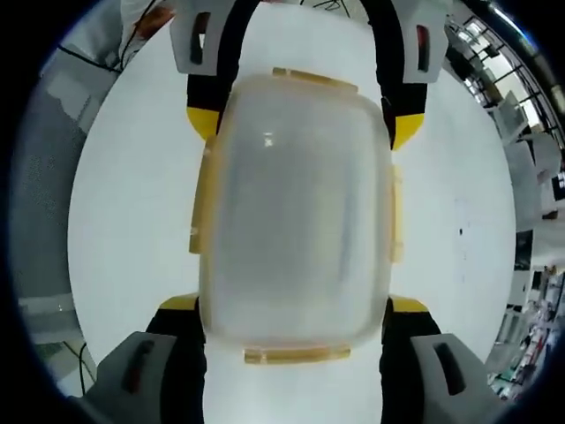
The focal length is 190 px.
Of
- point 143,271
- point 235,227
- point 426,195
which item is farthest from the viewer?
point 426,195

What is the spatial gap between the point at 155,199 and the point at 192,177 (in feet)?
0.143

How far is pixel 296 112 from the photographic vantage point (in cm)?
11.7

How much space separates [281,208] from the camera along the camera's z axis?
0.109 meters

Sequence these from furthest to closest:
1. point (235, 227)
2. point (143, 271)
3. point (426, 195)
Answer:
1. point (426, 195)
2. point (143, 271)
3. point (235, 227)

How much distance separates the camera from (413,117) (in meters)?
0.078

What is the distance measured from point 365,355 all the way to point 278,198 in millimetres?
201

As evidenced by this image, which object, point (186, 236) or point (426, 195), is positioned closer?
point (186, 236)

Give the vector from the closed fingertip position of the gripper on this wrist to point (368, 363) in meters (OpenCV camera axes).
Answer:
(0.084, 0.123, 0.030)

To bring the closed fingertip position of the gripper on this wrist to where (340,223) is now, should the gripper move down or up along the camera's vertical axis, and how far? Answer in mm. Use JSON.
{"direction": "up", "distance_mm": 50}

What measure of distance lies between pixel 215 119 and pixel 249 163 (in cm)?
3.4

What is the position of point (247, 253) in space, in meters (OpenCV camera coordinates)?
(-0.024, 0.022, 0.104)

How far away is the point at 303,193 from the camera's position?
0.113 m

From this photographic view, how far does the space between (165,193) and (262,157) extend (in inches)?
4.16

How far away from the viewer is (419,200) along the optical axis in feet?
0.623

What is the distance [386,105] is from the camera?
8.4 cm

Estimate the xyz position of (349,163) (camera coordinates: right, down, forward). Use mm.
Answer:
(41, -35, 120)

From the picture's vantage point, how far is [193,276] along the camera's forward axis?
142 mm

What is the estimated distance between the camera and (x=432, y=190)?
0.644 feet

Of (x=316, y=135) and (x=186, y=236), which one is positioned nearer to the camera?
(x=316, y=135)

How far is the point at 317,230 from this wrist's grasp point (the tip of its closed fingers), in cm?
4.9

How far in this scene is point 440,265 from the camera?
188 millimetres

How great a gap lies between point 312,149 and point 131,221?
18.0cm

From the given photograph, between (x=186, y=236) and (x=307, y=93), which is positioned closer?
(x=307, y=93)

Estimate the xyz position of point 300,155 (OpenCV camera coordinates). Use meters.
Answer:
(0.007, -0.038, 0.115)

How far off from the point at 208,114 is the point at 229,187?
0.045m

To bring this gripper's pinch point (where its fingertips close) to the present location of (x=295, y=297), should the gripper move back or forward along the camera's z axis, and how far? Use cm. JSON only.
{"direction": "back", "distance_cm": 2.2}
